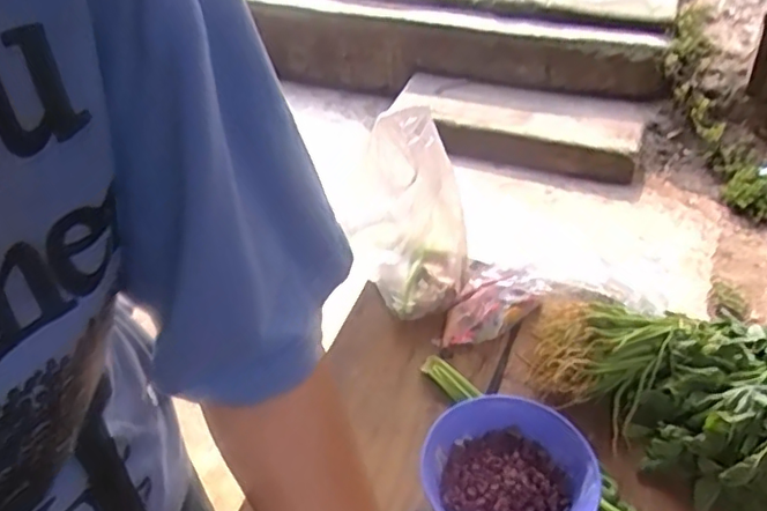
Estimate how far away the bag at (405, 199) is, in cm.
73.5
